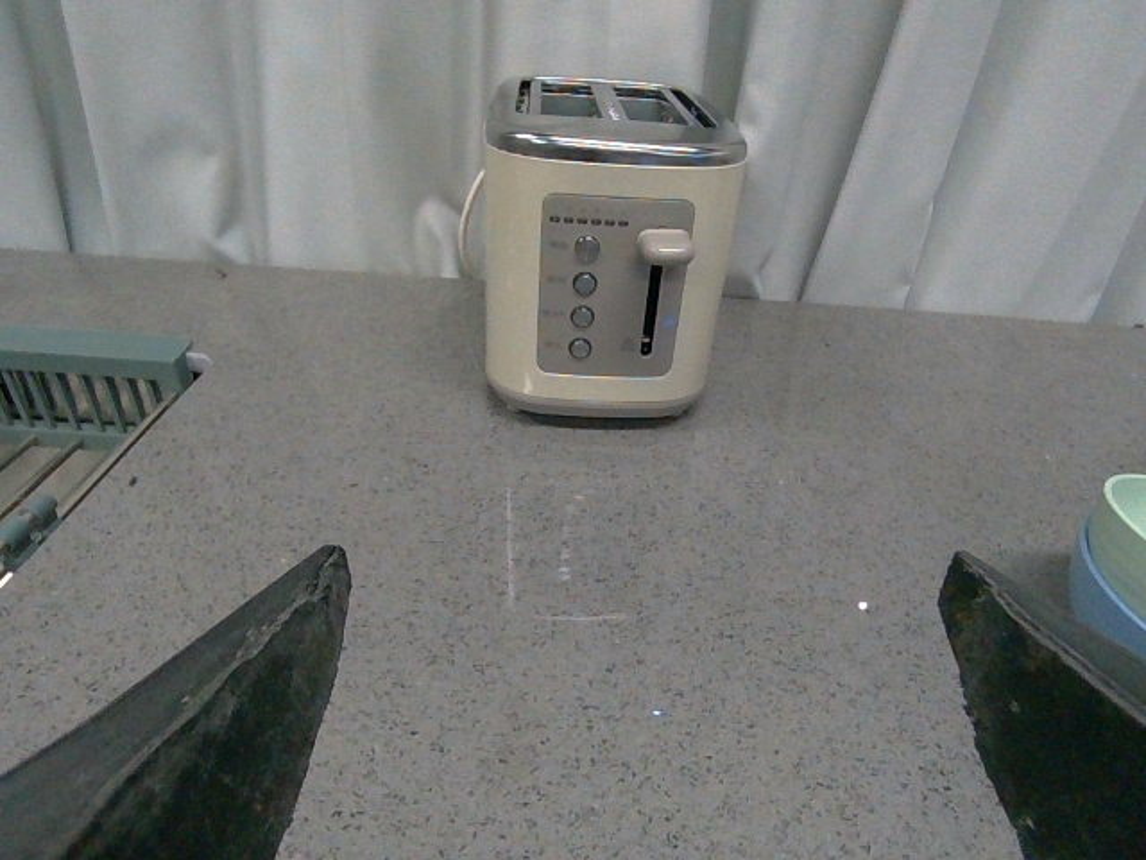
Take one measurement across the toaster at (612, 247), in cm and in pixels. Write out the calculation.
Physical span ≈ 14.4 cm
Opposite edges: (486, 243), (728, 252)
Span in pixels = √((728 − 486)² + (252 − 243)²) = 242 px
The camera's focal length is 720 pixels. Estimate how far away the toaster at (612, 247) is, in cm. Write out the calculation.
Depth = focal length × physical span ÷ span in pixels = 720 × 14.4 ÷ 242 = 42.8 cm
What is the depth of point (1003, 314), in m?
0.70
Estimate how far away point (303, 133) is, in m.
0.63
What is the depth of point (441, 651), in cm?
32.3
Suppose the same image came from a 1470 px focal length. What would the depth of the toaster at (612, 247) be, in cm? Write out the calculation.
Depth = focal length × physical span ÷ span in pixels = 1470 × 14.4 ÷ 242 = 87.5 cm
